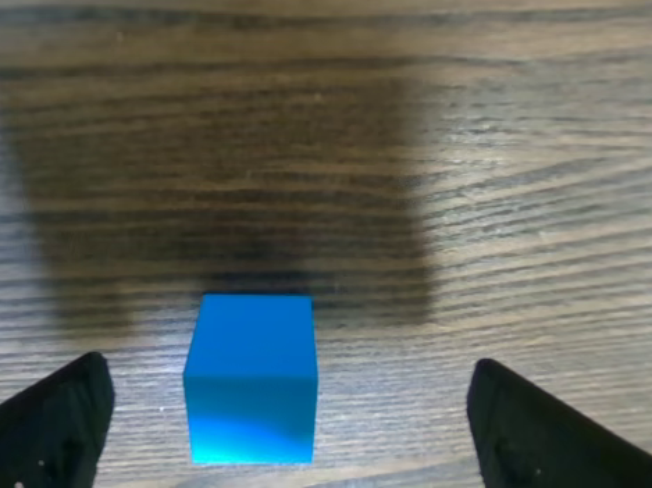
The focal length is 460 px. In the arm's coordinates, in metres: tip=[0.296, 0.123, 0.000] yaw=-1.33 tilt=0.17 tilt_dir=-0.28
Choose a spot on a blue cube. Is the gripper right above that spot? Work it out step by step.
Blue cube: at (252, 380)
Where the gripper would land: (291, 377)
Error right in the image: about -0.007 m
Error up in the image: about 0.008 m
Image right, in the arm's axes = (cos(yaw), sin(yaw)) = (cos(-1.33), sin(-1.33)) = (0.238, -0.971)
Image up, in the arm's axes = (-sin(yaw), cos(yaw)) = (0.971, 0.238)
Move = error right * image right + error up * image up = -0.007 * (0.238, -0.971) + 0.008 * (0.971, 0.238) = (0.006, 0.009) m
Goal = tip + move = (0.296, 0.123) + (0.006, 0.009) = (0.302, 0.132) m
Distance to move = sqrt(0.006^2 + 0.009^2) = 0.011 m
Lined up (within 0.02 m)? 0.011 < 0.02, so yes
